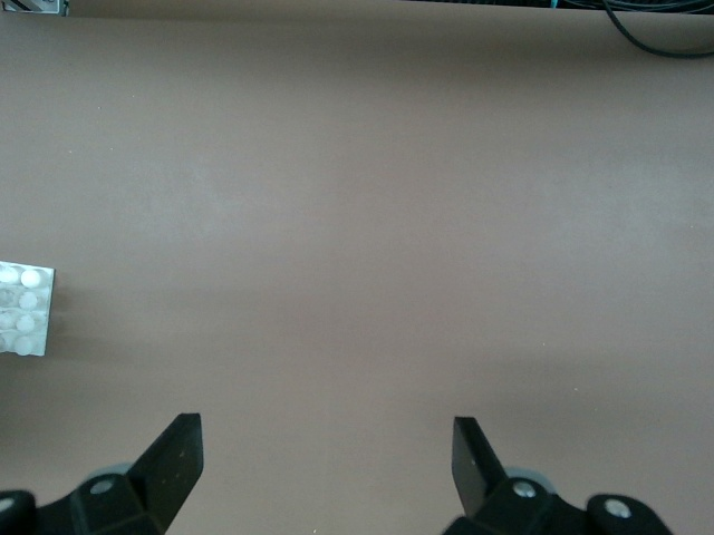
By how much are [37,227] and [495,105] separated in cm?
67.9

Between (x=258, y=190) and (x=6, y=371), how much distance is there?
1.492 feet

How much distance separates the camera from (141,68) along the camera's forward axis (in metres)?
0.61

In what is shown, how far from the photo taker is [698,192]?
0.60m

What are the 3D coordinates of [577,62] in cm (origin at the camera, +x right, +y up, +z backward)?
(30.5, 28.9, -59.9)

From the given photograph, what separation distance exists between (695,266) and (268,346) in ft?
2.02

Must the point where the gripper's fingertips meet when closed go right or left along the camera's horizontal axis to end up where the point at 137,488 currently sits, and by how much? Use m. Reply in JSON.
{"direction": "left", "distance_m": 0.048}

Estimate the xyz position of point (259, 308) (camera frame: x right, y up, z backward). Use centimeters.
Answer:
(-14.3, -5.5, -61.4)

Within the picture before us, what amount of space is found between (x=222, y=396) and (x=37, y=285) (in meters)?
0.30

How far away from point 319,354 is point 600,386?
0.40 m

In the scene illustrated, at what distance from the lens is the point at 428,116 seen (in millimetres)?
604

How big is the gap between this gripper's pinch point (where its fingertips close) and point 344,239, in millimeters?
458

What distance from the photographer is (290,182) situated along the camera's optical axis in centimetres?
60.9

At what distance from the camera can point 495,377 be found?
0.61 meters

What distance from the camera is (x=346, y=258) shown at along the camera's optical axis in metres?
0.61

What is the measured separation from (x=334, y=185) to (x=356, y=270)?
0.405 feet

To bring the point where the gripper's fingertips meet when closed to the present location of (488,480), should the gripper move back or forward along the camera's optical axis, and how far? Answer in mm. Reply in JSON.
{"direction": "back", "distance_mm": 51}

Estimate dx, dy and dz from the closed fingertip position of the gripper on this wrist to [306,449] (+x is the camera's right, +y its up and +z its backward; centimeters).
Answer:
(-6.6, -19.9, -45.3)

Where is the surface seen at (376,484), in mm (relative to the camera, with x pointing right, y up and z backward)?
(24, -309, -616)

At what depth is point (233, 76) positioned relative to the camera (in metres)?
0.61

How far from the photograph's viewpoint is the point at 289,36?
23.81 inches

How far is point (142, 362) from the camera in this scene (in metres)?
0.62
